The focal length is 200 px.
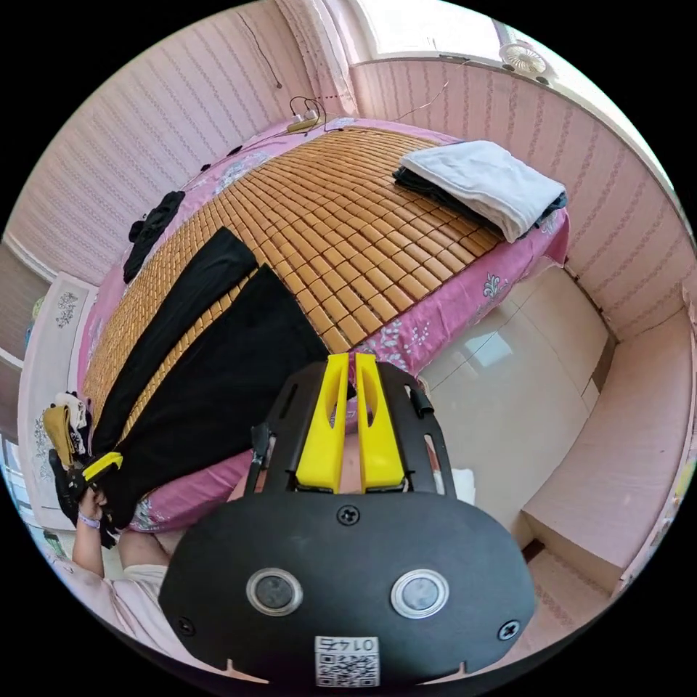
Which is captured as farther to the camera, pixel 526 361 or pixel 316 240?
pixel 526 361

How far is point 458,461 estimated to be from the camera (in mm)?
592

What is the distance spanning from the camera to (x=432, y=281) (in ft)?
0.765

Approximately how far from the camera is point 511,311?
691 mm

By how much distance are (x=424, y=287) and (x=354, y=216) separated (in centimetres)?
18.5

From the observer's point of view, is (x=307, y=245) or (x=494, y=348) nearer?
(x=307, y=245)

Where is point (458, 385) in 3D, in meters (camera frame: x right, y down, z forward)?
(0.394, 0.106, 0.668)

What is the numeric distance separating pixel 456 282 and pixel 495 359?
1.999 feet

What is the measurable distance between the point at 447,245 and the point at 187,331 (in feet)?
1.515

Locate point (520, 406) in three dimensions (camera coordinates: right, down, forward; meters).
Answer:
(0.643, 0.193, 0.589)

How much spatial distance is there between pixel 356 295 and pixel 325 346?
0.077m

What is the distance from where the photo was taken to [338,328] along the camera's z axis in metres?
0.246

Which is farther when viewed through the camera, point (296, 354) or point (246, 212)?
point (246, 212)

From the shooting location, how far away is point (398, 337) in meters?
0.236

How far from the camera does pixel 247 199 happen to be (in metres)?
0.420

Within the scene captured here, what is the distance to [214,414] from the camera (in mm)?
247

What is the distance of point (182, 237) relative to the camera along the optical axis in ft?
1.529

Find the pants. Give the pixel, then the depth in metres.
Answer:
(218, 364), 0.267 metres
